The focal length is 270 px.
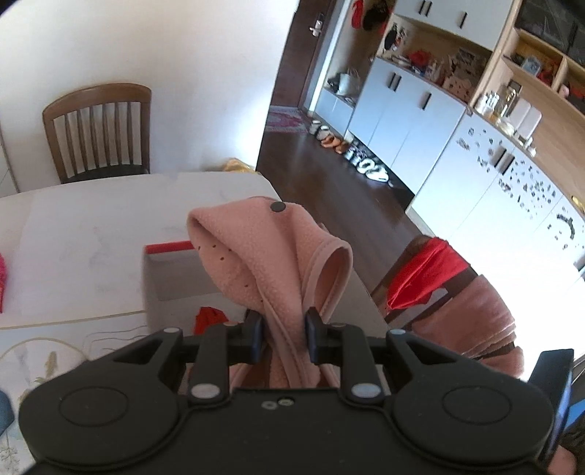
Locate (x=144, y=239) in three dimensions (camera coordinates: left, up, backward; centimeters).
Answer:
(21.4, 1.4, -36.8)

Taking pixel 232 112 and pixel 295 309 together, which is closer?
pixel 295 309

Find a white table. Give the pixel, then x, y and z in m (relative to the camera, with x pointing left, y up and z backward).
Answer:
[80,234], at (0.326, 0.022, -0.338)

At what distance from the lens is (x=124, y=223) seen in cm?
37.7

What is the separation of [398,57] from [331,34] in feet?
2.545

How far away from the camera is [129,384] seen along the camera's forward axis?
0.180 feet

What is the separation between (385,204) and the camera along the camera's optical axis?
6.465 ft

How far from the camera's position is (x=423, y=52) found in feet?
5.362

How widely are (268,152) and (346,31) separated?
159.1cm

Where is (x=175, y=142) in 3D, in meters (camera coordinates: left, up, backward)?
(0.501, 0.474, -1.076)

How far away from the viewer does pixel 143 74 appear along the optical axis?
77.5cm

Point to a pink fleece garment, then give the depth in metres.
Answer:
(271, 252), 0.137 metres

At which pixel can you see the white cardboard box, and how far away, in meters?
[172, 270], 0.274 meters

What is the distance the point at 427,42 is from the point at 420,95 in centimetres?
67.3

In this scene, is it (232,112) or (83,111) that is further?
(232,112)

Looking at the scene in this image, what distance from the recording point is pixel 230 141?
1.200 m

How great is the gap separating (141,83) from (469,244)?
1973mm

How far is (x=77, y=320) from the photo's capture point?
25.9 centimetres

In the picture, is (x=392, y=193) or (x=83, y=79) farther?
(x=392, y=193)

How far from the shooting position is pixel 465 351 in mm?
451
